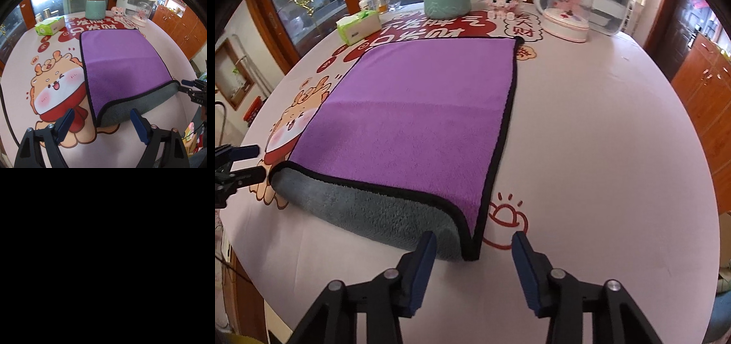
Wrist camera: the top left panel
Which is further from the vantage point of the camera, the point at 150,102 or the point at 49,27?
the point at 49,27

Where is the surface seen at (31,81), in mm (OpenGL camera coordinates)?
(-215, 11, -175)

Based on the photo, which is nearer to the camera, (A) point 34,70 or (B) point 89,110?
(B) point 89,110

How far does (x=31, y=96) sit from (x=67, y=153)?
173 millimetres

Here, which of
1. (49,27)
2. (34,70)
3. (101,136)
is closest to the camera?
(101,136)

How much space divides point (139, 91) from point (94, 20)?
0.412m

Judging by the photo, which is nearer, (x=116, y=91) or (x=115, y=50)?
(x=116, y=91)

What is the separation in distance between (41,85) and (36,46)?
0.716 ft

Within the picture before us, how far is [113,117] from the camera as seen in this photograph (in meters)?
0.145

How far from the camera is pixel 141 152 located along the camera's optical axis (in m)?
0.129

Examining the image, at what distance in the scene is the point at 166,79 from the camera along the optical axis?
21.9 cm

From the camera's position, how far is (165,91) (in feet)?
0.591

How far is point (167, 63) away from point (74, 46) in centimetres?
36.8

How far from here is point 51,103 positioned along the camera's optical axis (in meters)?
0.160

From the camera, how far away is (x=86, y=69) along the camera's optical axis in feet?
0.658

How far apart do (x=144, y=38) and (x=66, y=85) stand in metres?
0.364

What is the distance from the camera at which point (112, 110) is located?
0.149m

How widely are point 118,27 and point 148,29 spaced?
23.7 centimetres

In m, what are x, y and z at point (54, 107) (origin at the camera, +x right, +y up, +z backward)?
(-0.111, -0.051, -0.157)

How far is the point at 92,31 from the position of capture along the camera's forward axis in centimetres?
27.7

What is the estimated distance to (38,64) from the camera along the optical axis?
201 millimetres

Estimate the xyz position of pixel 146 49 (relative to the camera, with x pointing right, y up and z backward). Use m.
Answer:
(0.165, 0.134, -0.267)

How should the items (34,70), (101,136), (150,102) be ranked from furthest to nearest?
(34,70)
(150,102)
(101,136)
